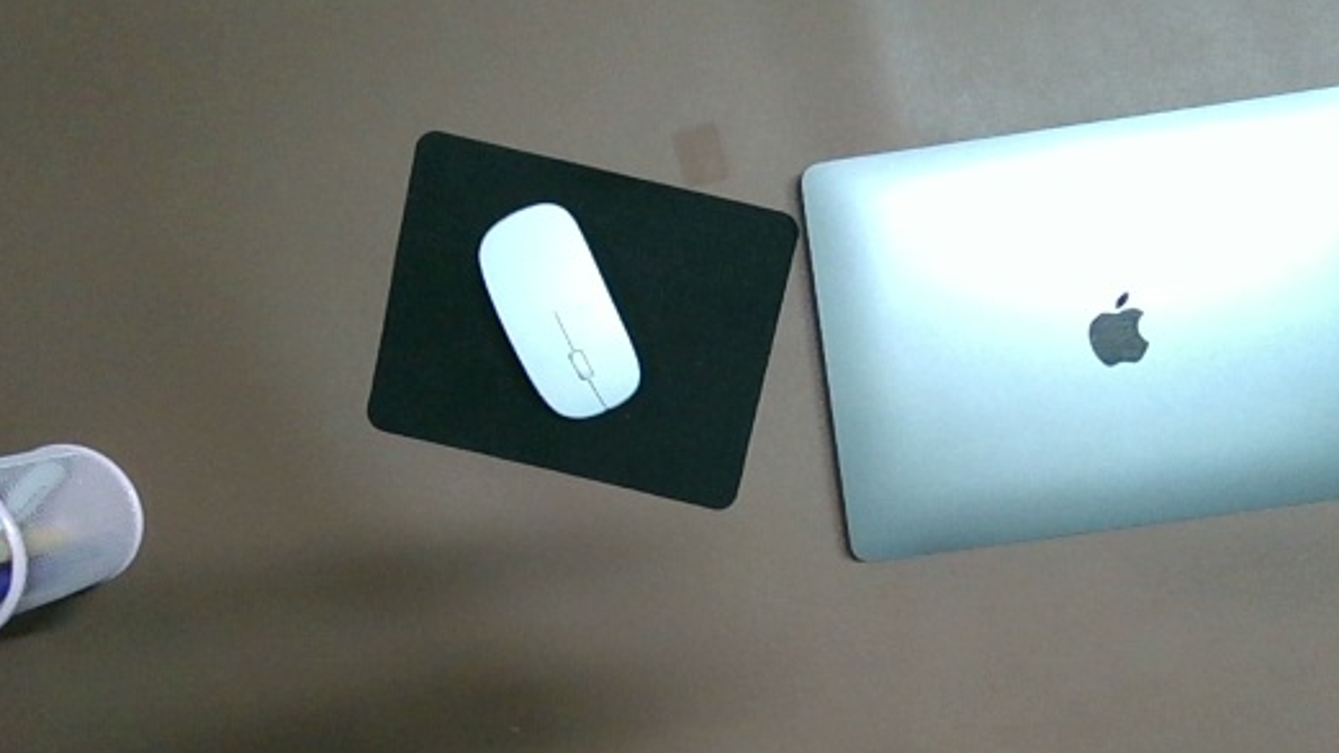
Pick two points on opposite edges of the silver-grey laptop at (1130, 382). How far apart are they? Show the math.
Physical span ≈ 21.0 cm
Endpoints: (1095, 123), (1150, 523)
Span in pixels = √((1150 − 1095)² + (523 − 123)²) = 404 px
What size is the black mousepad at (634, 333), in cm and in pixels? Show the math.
Physical span ≈ 20.5 cm
Endpoints: (394, 277), (767, 364)
Span in pixels = √((767 − 394)² + (364 − 277)²) = 383 px
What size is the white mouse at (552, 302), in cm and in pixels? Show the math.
Physical span ≈ 11.0 cm
Endpoints: (513, 215), (603, 412)
Span in pixels = √((603 − 513)² + (412 − 215)²) = 217 px
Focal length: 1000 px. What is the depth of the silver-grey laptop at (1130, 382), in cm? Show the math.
Distance from the camera = focal length × physical span ÷ span in pixels = 1000 × 21.0 ÷ 404 = 52.0 cm
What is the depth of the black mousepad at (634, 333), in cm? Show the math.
Distance from the camera = focal length × physical span ÷ span in pixels = 1000 × 20.5 ÷ 383 = 53.5 cm
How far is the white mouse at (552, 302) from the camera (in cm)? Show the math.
Distance from the camera = focal length × physical span ÷ span in pixels = 1000 × 11.0 ÷ 217 = 50.7 cm
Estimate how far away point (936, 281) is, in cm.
51.6
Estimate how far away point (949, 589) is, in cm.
54.7
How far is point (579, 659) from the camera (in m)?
0.560
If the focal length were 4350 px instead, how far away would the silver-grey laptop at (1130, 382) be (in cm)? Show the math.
Distance from the camera = focal length × physical span ÷ span in pixels = 4350 × 21.0 ÷ 404 = 226.1 cm
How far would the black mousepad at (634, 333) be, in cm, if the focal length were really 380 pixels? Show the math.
Distance from the camera = focal length × physical span ÷ span in pixels = 380 × 20.5 ÷ 383 = 20.3 cm
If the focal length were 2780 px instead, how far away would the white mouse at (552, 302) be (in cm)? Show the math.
Distance from the camera = focal length × physical span ÷ span in pixels = 2780 × 11.0 ÷ 217 = 140.9 cm
